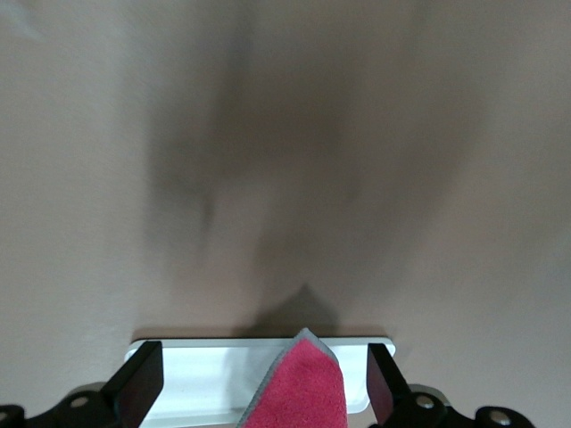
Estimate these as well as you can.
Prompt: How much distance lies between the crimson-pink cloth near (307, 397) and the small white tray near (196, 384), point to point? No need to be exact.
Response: ~12 cm

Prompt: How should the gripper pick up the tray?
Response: Grip it by its rim and keep it level as it is lifted.

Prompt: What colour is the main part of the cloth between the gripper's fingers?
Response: Pinkish red

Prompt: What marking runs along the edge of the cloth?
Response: A grey border

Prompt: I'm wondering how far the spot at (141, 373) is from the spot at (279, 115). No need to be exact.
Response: roughly 15 cm

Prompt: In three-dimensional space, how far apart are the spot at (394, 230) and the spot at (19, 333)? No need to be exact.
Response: The distance is about 28 cm.

